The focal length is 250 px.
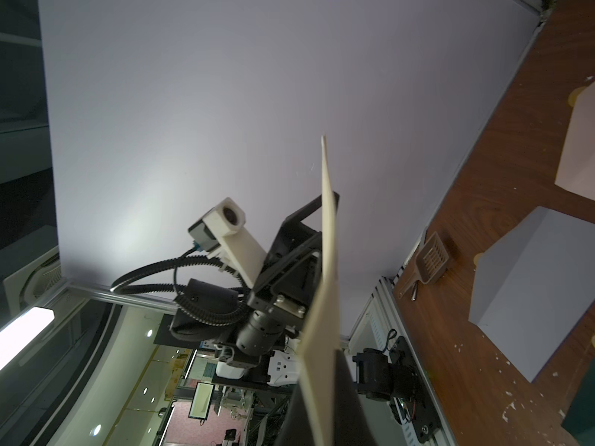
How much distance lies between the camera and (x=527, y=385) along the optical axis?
36.7 cm

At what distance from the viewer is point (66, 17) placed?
1.781ft

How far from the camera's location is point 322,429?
6.2 cm

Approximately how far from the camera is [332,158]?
635 mm

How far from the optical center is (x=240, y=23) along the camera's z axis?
0.53 metres

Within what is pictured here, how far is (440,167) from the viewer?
62.8 cm

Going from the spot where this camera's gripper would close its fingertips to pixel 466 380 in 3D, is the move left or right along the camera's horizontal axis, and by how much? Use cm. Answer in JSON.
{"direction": "right", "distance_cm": 31.9}

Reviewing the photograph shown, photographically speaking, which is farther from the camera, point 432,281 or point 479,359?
point 432,281

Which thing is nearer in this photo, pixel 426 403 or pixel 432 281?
pixel 426 403

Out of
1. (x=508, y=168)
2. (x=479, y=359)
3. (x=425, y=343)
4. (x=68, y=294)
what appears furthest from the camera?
(x=68, y=294)

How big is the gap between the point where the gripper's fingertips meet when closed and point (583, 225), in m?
0.51

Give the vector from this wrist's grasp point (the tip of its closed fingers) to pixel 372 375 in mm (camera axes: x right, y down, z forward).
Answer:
(160, 259, 441)

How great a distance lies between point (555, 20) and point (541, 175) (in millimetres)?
332

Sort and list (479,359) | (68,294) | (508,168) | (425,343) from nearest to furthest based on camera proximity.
(479,359) → (508,168) → (425,343) → (68,294)

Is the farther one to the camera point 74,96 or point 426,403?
point 74,96

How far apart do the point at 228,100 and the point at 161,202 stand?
31.6 cm

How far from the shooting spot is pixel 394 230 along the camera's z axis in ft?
2.31

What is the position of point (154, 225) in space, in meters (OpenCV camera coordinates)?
(-0.401, 0.007, 0.727)

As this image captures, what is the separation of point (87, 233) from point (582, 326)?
1086 mm

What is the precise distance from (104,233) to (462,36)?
101.4cm

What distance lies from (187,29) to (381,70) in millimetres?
427

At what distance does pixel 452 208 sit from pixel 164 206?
771mm

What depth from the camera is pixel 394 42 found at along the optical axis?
52.7 centimetres

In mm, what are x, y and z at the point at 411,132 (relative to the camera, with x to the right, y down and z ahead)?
(281, -206, 597)

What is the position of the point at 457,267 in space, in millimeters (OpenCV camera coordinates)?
(373, 97, 563)

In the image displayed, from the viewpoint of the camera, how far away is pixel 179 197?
689mm

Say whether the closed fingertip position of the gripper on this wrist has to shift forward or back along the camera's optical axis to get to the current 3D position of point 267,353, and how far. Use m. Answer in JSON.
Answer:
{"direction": "forward", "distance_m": 0.233}
